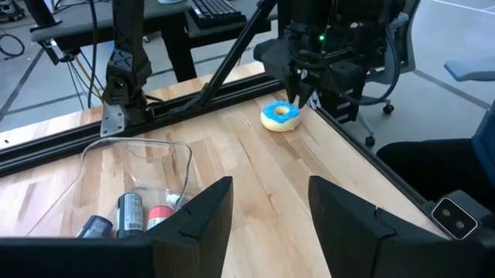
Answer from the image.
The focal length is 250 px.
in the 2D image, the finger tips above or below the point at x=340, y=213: Above.
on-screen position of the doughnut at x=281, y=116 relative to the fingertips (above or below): Above.
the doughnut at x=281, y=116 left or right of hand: Right.
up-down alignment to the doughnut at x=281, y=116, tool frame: Down: 0.069 m.
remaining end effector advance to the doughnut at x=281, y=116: 0.389 m.
